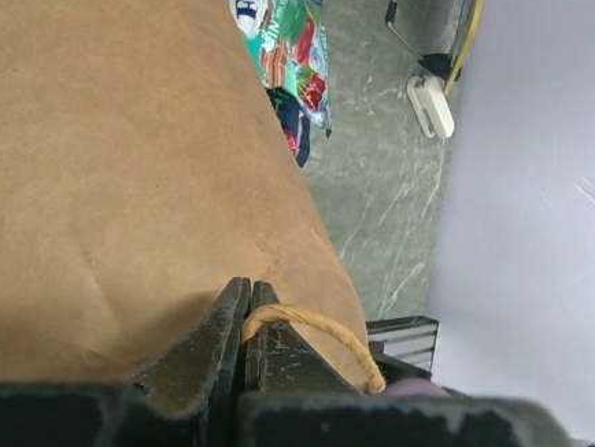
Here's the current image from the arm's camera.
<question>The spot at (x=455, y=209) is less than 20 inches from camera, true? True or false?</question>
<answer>false</answer>
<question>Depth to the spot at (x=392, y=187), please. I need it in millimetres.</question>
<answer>762 millimetres</answer>
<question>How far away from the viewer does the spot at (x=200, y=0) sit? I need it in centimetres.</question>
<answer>21.2 centimetres</answer>
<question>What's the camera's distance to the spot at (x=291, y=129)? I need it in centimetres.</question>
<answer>49.3 centimetres</answer>
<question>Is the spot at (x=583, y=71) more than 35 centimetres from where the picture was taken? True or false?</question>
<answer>true</answer>
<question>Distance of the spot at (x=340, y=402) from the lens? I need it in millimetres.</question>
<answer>34 millimetres</answer>
